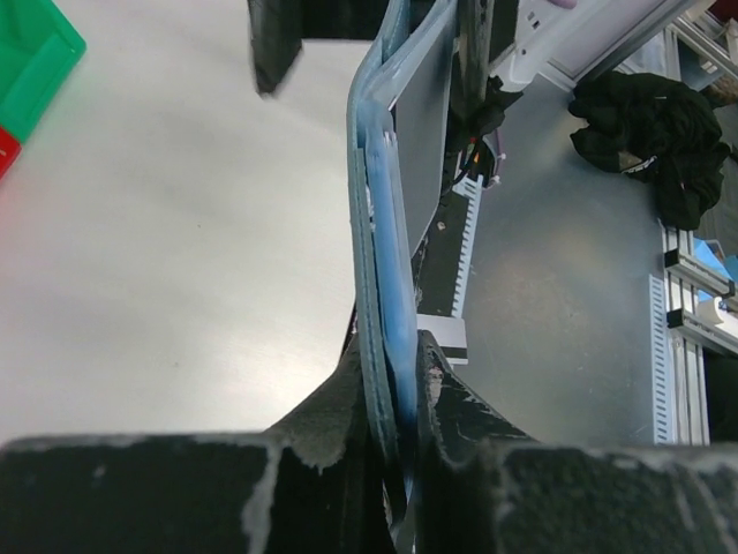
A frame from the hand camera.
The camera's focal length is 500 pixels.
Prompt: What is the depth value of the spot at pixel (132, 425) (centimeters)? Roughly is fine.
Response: 41 cm

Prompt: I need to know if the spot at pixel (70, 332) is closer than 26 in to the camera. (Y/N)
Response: Y

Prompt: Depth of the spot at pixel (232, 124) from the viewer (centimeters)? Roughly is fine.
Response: 54 cm

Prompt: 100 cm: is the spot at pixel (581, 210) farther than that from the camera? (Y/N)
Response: N

